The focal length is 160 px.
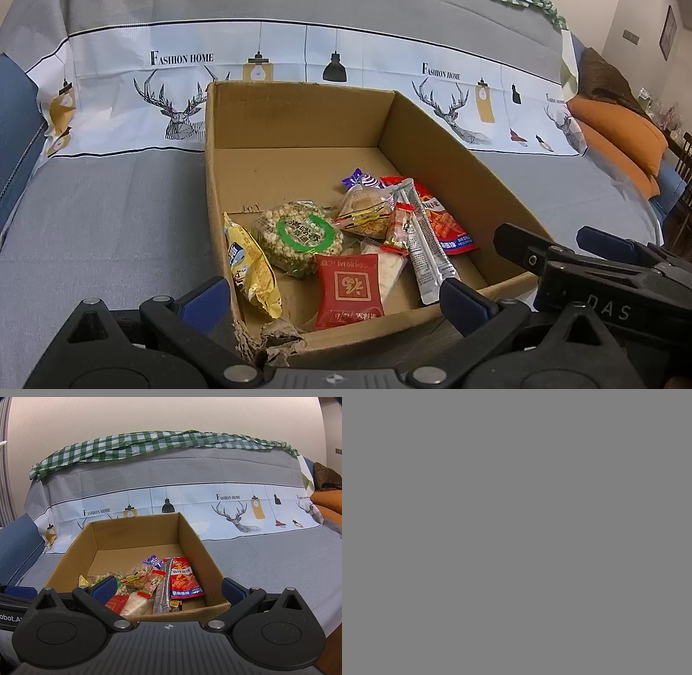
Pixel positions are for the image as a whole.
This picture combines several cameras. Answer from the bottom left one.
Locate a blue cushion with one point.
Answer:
(17, 544)

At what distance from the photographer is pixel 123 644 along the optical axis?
0.145 ft

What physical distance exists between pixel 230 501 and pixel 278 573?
0.447 meters

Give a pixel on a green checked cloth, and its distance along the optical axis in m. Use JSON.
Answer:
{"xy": [149, 446], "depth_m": 0.626}

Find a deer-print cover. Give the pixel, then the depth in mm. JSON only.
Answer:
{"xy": [235, 513], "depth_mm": 719}

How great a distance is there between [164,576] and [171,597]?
5.9 cm

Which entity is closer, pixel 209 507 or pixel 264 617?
pixel 264 617

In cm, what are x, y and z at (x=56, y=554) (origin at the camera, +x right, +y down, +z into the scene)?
(-44.6, 5.4, 51.6)

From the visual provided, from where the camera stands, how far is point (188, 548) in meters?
0.401

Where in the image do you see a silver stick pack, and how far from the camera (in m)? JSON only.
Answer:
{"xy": [163, 589], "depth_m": 0.286}

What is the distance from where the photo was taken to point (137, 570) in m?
0.317

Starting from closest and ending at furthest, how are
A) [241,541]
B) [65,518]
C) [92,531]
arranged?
[92,531], [241,541], [65,518]

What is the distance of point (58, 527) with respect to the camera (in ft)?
2.075

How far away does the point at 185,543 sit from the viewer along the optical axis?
42.6 cm

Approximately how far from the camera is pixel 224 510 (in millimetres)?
720

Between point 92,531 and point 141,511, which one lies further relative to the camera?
point 141,511

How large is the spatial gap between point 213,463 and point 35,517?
2.878 feet

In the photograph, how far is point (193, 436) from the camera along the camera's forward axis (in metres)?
0.645

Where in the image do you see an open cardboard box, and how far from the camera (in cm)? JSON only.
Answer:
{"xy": [198, 544], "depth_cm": 31.7}

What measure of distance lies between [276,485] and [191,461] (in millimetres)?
536

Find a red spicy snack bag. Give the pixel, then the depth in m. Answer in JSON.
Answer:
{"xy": [183, 579], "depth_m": 0.326}

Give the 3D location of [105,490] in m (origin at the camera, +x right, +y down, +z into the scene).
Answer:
(-0.290, -0.225, 0.652)

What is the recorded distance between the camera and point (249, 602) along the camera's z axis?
2.82 inches
